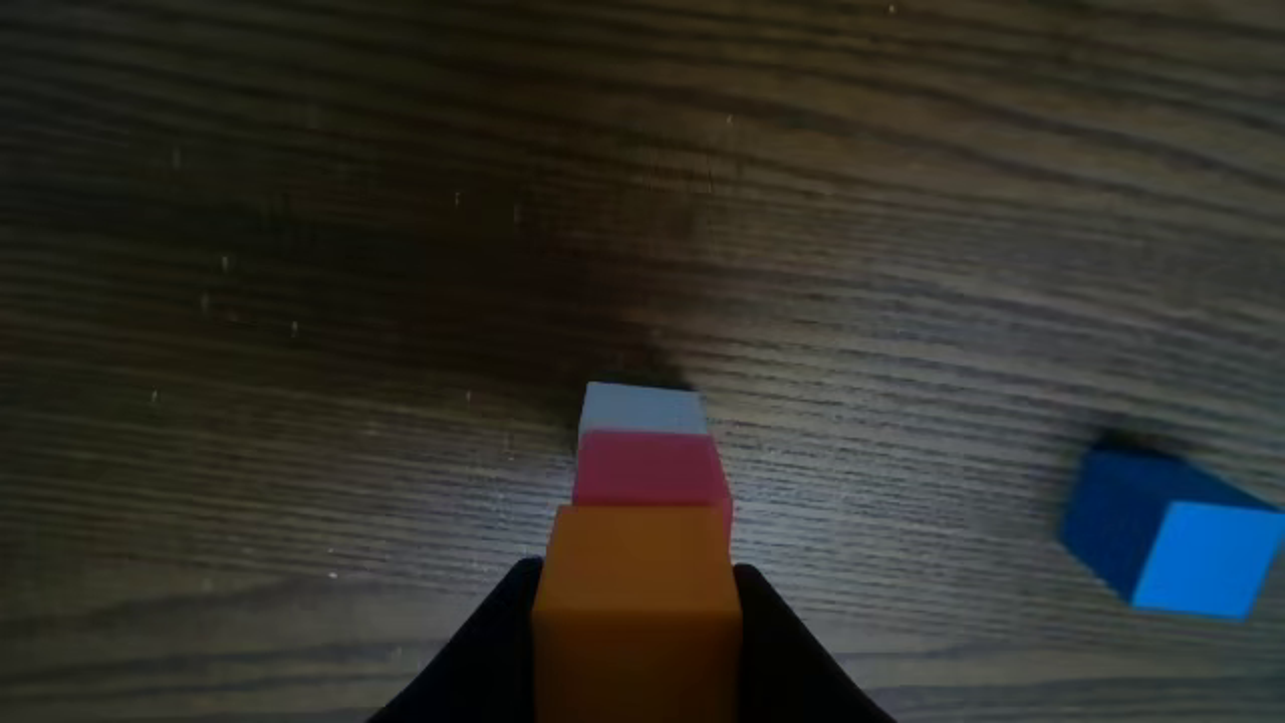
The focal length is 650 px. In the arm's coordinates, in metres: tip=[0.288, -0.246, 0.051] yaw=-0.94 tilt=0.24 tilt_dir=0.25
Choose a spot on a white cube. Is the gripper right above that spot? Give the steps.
White cube: pixel (643, 408)
Going straight down, the gripper lands at: (629, 603)
Offset right in the image: about 0.005 m
Offset up in the image: about 0.015 m
Image right, in the arm's axes = (cos(yaw), sin(yaw)) = (cos(-0.94), sin(-0.94)) = (0.590, -0.808)
Image up, in the arm's axes = (-sin(yaw), cos(yaw)) = (0.808, 0.590)
Move = offset right * image right + offset up * image up = 0.005 * (0.590, -0.808) + 0.015 * (0.808, 0.590) = (0.015, 0.005) m
New position = tip + move = (0.288, -0.246) + (0.015, 0.005) = (0.303, -0.241) m
Length of the move = sqrt(0.015^2 + 0.005^2) = 0.016 m
Lined up (within 0.02 m)? 0.016 < 0.02, so yes
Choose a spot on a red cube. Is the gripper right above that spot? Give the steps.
Red cube: pixel (653, 466)
Going straight down, the gripper lands at: (629, 603)
Offset right in the image: about 0.005 m
Offset up in the image: about 0.012 m
Image right, in the arm's axes = (cos(yaw), sin(yaw)) = (cos(-0.94), sin(-0.94)) = (0.590, -0.808)
Image up, in the arm's axes = (-sin(yaw), cos(yaw)) = (0.808, 0.590)
Move = offset right * image right + offset up * image up = 0.005 * (0.590, -0.808) + 0.012 * (0.808, 0.590) = (0.013, 0.003) m
New position = tip + move = (0.288, -0.246) + (0.013, 0.003) = (0.301, -0.243) m
Length of the move = sqrt(0.013^2 + 0.003^2) = 0.013 m
Lined up (within 0.02 m)? 0.013 < 0.02, so yes
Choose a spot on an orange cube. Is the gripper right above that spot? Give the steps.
Orange cube: pixel (637, 585)
Going straight down, the gripper lands at: (629, 603)
Offset right in the image: about 0.001 m
Offset up in the image: about 0.010 m
Image right, in the arm's axes = (cos(yaw), sin(yaw)) = (cos(-0.94), sin(-0.94)) = (0.590, -0.808)
Image up, in the arm's axes = (-sin(yaw), cos(yaw)) = (0.808, 0.590)
Move = offset right * image right + offset up * image up = 0.001 * (0.590, -0.808) + 0.010 * (0.808, 0.590) = (0.009, 0.005) m
New position = tip + move = (0.288, -0.246) + (0.009, 0.005) = (0.297, -0.241) m
Length of the move = sqrt(0.009^2 + 0.005^2) = 0.010 m
Lined up (within 0.02 m)? 0.010 < 0.02, so yes
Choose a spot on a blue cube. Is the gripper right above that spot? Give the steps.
Blue cube: pixel (1175, 531)
Going straight down, the gripper lands at: (629, 603)
Offset right in the image: about 0.115 m
Offset up in the image: about -0.009 m (as if seen from straight overhead; perspective puts the point's pixel above the landing spot)
Image right, in the arm's axes = (cos(yaw), sin(yaw)) = (cos(-0.94), sin(-0.94)) = (0.590, -0.808)
Image up, in the arm's axes = (-sin(yaw), cos(yaw)) = (0.808, 0.590)
Move = offset right * image right + offset up * image up = 0.115 * (0.590, -0.808) + (-0.009) * (0.808, 0.590) = (0.061, -0.098) m
New position = tip + move = (0.288, -0.246) + (0.061, -0.098) = (0.349, -0.344) m
Length of the move = sqrt(0.061^2 + (-0.098)^2) = 0.115 m
Lined up (within 0.02 m)? 0.115 >= 0.02, so no
